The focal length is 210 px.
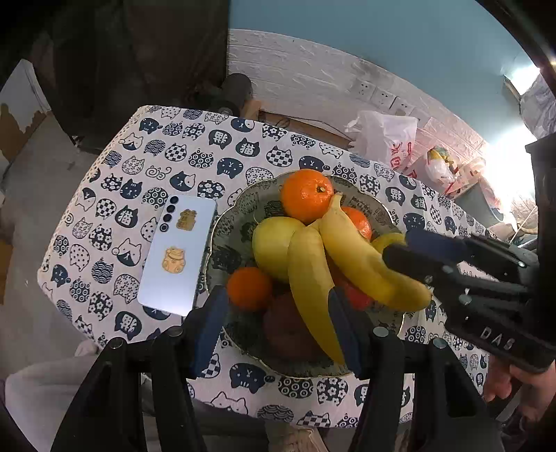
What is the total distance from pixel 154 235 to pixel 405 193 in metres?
0.398

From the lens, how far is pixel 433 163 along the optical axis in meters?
0.585

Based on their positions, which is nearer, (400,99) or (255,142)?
(255,142)

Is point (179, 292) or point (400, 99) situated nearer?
point (179, 292)

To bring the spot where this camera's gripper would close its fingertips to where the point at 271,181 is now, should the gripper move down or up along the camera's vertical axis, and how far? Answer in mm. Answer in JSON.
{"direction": "up", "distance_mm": 102}

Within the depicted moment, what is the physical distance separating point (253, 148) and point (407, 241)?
0.265 metres

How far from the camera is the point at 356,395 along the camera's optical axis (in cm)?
19.4

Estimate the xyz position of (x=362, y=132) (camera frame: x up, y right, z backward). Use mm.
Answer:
(359, 303, -647)

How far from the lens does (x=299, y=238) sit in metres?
0.188

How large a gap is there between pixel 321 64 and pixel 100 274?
0.863 metres

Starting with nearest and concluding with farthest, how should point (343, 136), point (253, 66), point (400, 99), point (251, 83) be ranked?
point (400, 99) → point (253, 66) → point (251, 83) → point (343, 136)

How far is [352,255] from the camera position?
0.565 feet

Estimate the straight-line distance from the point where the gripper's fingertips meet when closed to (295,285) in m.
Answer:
0.038

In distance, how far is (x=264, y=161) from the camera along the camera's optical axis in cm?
31.8

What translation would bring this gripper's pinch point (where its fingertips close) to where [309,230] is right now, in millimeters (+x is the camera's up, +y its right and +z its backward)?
(39, 30, -65)

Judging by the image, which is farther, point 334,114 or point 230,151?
point 334,114

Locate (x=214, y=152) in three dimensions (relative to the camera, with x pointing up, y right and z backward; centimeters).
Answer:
(13.1, -9.8, -31.3)

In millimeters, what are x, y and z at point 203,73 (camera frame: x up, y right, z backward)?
(561, -256, -553)

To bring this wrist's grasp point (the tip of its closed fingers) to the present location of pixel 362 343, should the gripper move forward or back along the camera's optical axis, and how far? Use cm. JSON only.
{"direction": "back", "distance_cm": 6.0}

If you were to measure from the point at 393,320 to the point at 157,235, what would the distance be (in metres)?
0.309

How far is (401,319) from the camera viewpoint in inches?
7.87

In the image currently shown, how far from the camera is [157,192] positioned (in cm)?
27.6

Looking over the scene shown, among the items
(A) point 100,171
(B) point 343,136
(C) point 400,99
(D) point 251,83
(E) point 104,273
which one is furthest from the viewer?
(B) point 343,136

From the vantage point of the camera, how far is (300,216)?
23.9 cm

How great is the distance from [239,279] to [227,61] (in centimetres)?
87.9

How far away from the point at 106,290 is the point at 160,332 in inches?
3.81

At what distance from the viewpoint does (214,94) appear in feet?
1.976
